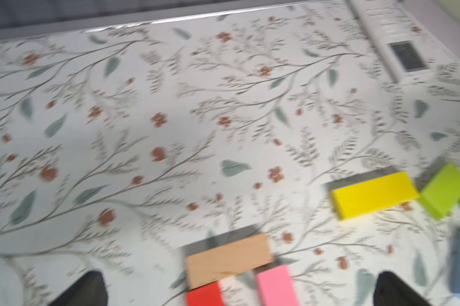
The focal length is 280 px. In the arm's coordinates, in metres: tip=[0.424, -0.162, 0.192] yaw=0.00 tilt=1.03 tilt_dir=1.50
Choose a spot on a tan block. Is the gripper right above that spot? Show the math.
Tan block: at (226, 260)
Going straight down, the gripper lands at: (215, 300)
Error right in the image: about 0.008 m
Error up in the image: about 0.028 m
Image right, in the arm's axes = (cos(yaw), sin(yaw)) = (cos(0.00), sin(0.00)) = (1.000, 0.000)
Image up, in the arm's axes = (-sin(yaw), cos(yaw)) = (0.000, 1.000)
Move = error right * image right + error up * image up = 0.008 * (1.000, 0.000) + 0.028 * (0.000, 1.000) = (0.008, 0.028) m
Goal = tip + move = (0.424, -0.162) + (0.008, 0.028) = (0.432, -0.134) m
Length of the move = sqrt(0.008^2 + 0.028^2) = 0.029 m
Lined up (within 0.02 m)? 0.029 >= 0.02, so no
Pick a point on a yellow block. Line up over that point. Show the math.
Yellow block: at (377, 194)
Going straight down, the gripper lands at: (215, 300)
Error right in the image: about 0.164 m
Error up in the image: about 0.089 m
Image right, in the arm's axes = (cos(yaw), sin(yaw)) = (cos(0.00), sin(0.00)) = (1.000, 0.000)
Image up, in the arm's axes = (-sin(yaw), cos(yaw)) = (0.000, 1.000)
Move = error right * image right + error up * image up = 0.164 * (1.000, 0.000) + 0.089 * (0.000, 1.000) = (0.164, 0.089) m
Goal = tip + move = (0.424, -0.162) + (0.164, 0.089) = (0.588, -0.073) m
Length of the move = sqrt(0.164^2 + 0.089^2) = 0.187 m
Lined up to begin with (within 0.02 m)? 0.187 >= 0.02, so no
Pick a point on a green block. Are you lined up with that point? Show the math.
Green block: at (447, 187)
Going straight down, the gripper lands at: (215, 300)
Error right in the image: about 0.246 m
Error up in the image: about 0.099 m
Image right, in the arm's axes = (cos(yaw), sin(yaw)) = (cos(0.00), sin(0.00)) = (1.000, 0.000)
Image up, in the arm's axes = (-sin(yaw), cos(yaw)) = (0.000, 1.000)
Move = error right * image right + error up * image up = 0.246 * (1.000, 0.000) + 0.099 * (0.000, 1.000) = (0.246, 0.099) m
Goal = tip + move = (0.424, -0.162) + (0.246, 0.099) = (0.670, -0.063) m
Length of the move = sqrt(0.246^2 + 0.099^2) = 0.265 m
Lined up (within 0.02 m)? 0.265 >= 0.02, so no
